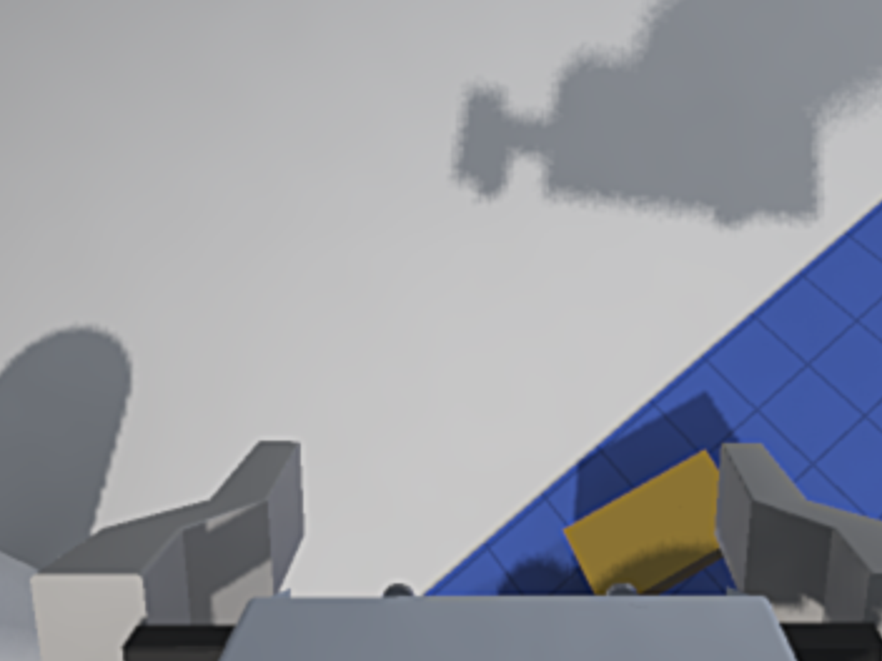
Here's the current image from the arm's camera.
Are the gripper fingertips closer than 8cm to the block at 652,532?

no

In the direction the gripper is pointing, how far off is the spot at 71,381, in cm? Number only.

20.4

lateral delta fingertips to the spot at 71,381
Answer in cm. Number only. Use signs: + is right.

-21.1

